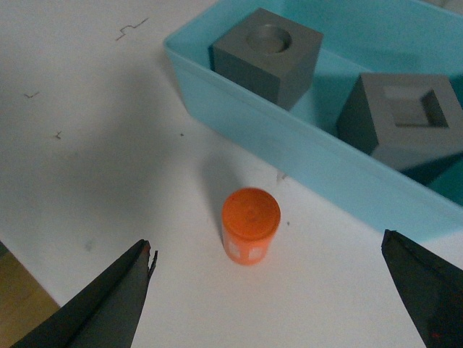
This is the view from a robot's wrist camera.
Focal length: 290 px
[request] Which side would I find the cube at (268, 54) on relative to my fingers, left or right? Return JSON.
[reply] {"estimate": "right"}
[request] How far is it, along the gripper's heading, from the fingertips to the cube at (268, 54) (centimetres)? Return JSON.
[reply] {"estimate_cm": 27.6}
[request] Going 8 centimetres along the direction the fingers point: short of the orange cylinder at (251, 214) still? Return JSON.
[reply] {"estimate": true}
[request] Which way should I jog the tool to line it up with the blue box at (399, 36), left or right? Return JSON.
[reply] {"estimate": "right"}
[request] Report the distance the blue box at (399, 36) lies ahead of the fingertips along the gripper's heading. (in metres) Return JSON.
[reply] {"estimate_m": 0.314}
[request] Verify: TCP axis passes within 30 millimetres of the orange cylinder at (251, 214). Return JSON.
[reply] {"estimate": false}
